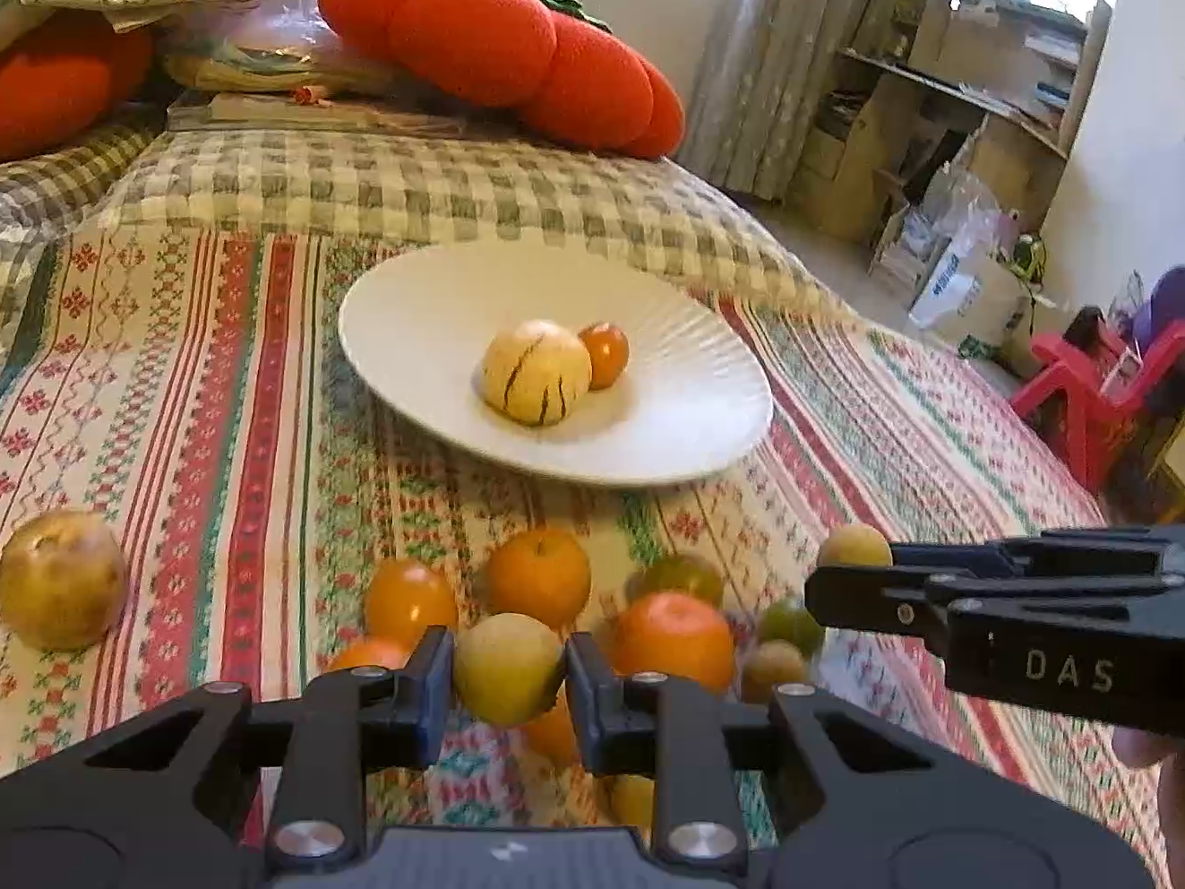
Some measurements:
Prompt: Is the large pale yellow striped fruit at pixel (535, 365) less wide than 6 cm? Yes or no?
Response: Yes

Prompt: If the large pale yellow striped fruit at pixel (535, 365) had to go to where the white plate at pixel (689, 406) is, what would the move be in the camera's left/right, up/down and forward/back directions? In centimeters, please. Count right and down and forward as positive.
Response: (7.9, 1.4, 2.8)

